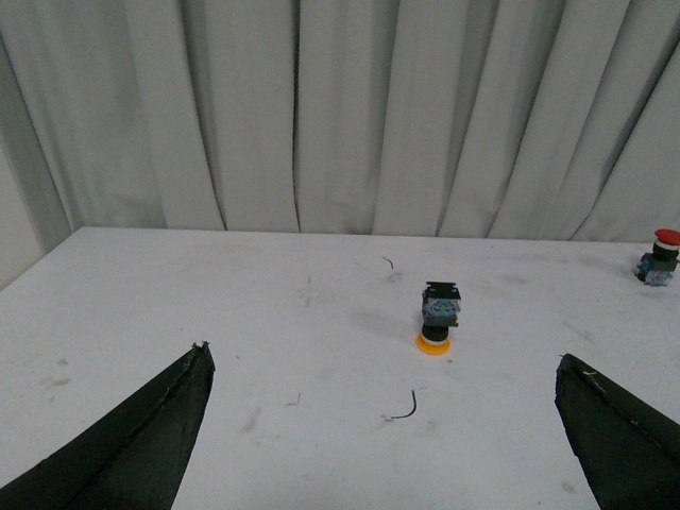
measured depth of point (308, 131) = 0.59 metres
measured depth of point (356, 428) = 0.38 metres
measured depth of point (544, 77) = 0.54 metres
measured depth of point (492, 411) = 0.40 metres
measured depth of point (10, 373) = 0.43 metres
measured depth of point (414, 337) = 0.49 metres
